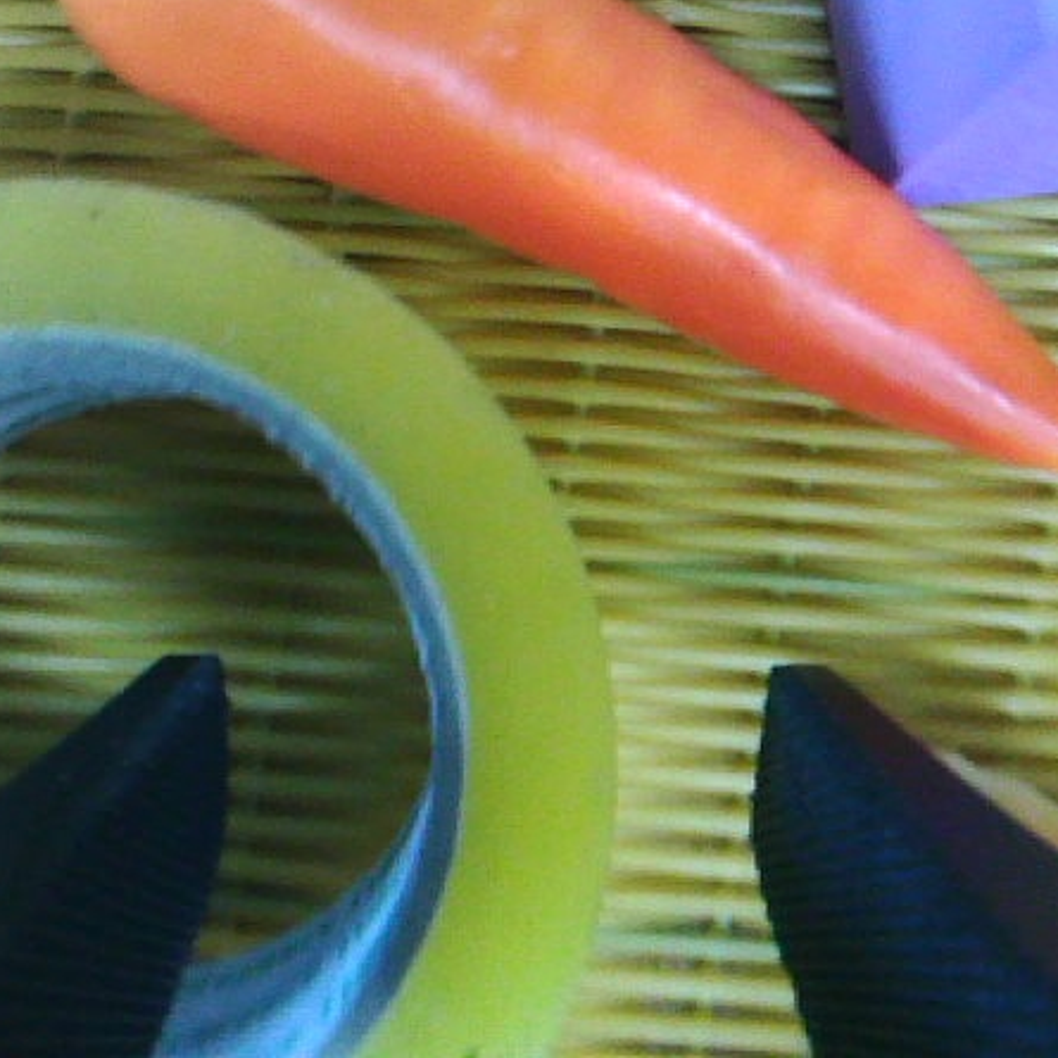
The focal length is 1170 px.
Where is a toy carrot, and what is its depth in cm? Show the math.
Position in the image: (443, 65)
Edges: (545, 263), (653, 17)
Size in pixels = sqrt((653 - 545)**2 + (263 - 17)**2) = 269 px
Physical size ~ 3.2 cm
Depth = focal length * physical size / size in pixels = 1170 * 3.2 / 269 = 13.9 cm
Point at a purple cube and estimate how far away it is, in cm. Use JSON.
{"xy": [1023, 53], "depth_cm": 11.1}
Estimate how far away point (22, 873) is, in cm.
7.4
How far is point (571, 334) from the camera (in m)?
0.167
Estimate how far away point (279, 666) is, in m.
0.164
